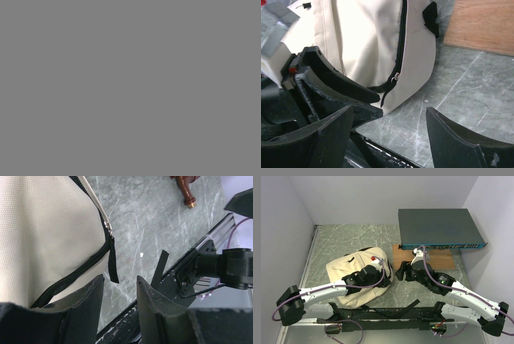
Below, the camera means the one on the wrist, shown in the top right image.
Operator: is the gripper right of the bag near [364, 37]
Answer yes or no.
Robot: yes
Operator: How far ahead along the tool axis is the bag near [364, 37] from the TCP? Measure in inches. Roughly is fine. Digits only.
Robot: 6
